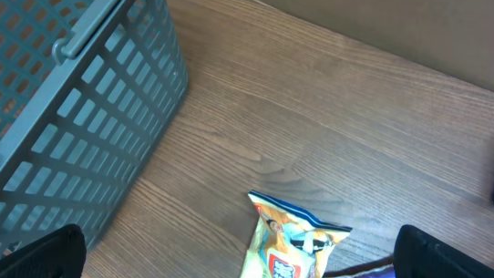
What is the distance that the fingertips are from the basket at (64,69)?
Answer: 0.197 meters.
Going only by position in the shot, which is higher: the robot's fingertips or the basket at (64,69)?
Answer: The basket at (64,69).
